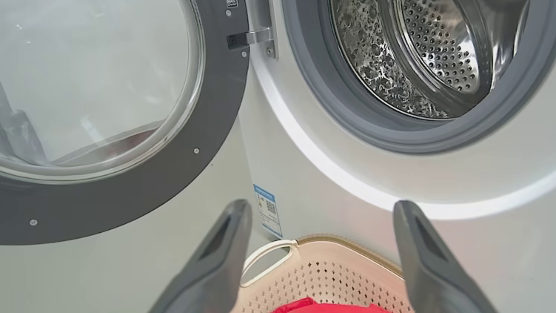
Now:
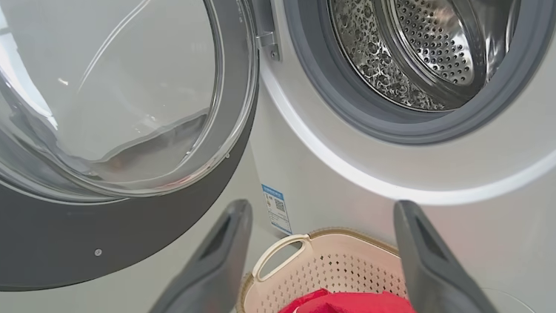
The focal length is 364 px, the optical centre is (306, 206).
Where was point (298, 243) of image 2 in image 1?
[286, 248]
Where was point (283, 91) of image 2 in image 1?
[278, 90]
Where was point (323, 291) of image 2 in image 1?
[309, 300]
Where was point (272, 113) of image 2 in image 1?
[265, 112]
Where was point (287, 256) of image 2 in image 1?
[274, 261]
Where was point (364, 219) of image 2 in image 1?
[356, 227]
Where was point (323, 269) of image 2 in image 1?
[310, 277]
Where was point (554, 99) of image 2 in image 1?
out of view
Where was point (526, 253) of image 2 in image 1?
[522, 276]
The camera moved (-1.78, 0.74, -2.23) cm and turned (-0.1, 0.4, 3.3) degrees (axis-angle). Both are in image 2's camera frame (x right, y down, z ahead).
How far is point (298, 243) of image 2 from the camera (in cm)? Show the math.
Match in image 1: (286, 248)
Lens distortion: small
Without the rotation = (286, 248) rotated by (0.1, -0.4, -3.3) degrees = (286, 249)
Shift in x = 286 - 298 = -12 px
Pixels from centre = 286 - 306 = -20 px
Depth = (focal length * move right - pixels from centre * move ahead) / shift = (364 * (-1.78) - (-20) * (-2.23)) / (-12) = (-647.92 - 44.6) / (-12) = -692.52 / (-12) = 57.7 cm
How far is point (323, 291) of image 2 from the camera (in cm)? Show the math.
Match in image 1: (309, 300)
Lens distortion: small
Without the rotation = (309, 300) rotated by (0.1, -0.4, -3.3) degrees = (312, 299)
Shift in x = 312 - 323 = -11 px
Pixels from centre = 312 - 306 = 6 px
Depth = (focal length * move right - pixels from centre * move ahead) / shift = (364 * (-1.78) - 6 * (-2.23)) / (-11) = (-647.92 - (-13.38)) / (-11) = -634.54 / (-11) = 57.7 cm
